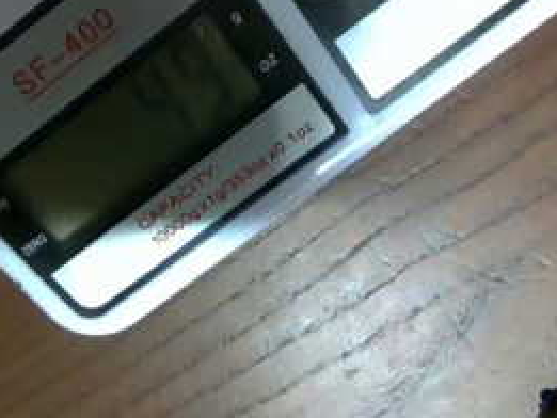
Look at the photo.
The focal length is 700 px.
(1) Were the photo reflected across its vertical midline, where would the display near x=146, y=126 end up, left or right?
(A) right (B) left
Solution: (A)
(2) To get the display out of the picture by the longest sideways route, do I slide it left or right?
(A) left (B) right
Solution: (B)
